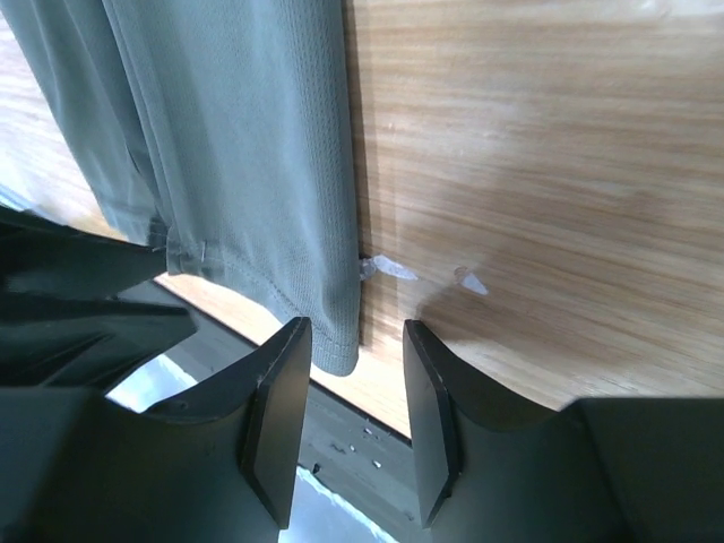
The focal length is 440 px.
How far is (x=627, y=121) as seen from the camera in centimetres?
7.7

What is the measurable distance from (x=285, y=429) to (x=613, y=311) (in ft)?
0.258

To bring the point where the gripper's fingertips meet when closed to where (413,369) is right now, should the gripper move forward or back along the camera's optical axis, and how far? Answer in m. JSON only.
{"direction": "back", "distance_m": 0.029}

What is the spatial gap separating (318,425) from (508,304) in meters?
0.175

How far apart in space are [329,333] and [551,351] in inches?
3.20

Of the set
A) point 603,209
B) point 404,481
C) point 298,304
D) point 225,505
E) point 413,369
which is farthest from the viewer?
point 404,481

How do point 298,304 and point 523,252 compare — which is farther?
point 298,304

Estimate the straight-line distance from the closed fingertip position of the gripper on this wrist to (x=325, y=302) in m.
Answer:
0.016

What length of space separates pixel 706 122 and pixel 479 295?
6.5cm

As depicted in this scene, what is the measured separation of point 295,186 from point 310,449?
7.94 inches

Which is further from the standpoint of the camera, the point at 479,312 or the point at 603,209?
the point at 479,312

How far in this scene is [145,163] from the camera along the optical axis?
204mm

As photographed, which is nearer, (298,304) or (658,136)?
(658,136)

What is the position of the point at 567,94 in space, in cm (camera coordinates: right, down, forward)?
(3.8, -3.3, 8.1)

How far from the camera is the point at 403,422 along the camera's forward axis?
193 mm

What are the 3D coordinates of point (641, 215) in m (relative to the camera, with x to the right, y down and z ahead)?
(0.053, -0.011, 0.084)

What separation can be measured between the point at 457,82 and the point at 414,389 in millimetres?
76

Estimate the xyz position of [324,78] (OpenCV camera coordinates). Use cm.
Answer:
(-1.0, -4.8, 11.1)

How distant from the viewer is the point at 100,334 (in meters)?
0.169

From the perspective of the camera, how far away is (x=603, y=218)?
89 mm

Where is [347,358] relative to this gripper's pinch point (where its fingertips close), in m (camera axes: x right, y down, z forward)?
(-0.003, 0.016, 0.023)

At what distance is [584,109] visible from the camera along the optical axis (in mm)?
81

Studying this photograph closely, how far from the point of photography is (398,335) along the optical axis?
160mm

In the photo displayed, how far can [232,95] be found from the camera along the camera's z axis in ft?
0.472

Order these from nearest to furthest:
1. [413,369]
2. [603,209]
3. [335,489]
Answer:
[603,209] < [413,369] < [335,489]

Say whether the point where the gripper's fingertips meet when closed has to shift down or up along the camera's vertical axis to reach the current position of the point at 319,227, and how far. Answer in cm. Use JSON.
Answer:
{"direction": "up", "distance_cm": 3.2}

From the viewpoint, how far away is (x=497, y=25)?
0.083m
